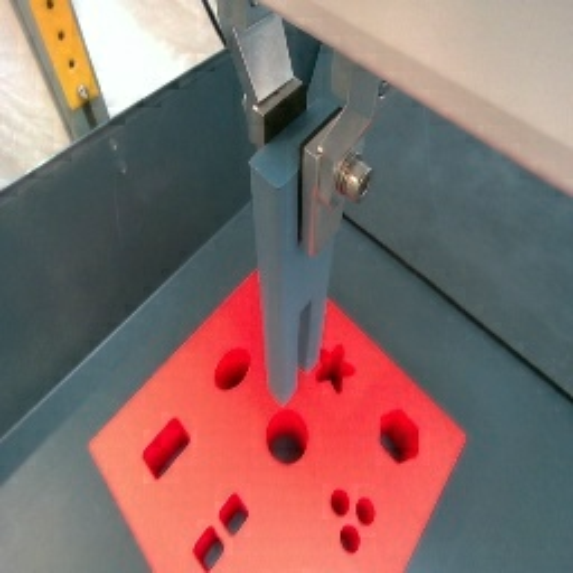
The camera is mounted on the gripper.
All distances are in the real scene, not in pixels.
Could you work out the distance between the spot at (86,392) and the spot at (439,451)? Approx. 34.4 cm
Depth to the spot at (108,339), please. Approx. 39.2 cm
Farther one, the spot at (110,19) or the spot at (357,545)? The spot at (110,19)
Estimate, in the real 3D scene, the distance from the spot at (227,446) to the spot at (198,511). Approx. 4.2 cm
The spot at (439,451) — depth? Approx. 29.1 cm
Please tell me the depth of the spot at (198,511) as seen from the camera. Approx. 26.8 cm
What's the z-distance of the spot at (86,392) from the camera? Approx. 36.2 cm
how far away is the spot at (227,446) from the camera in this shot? Approx. 29.0 cm
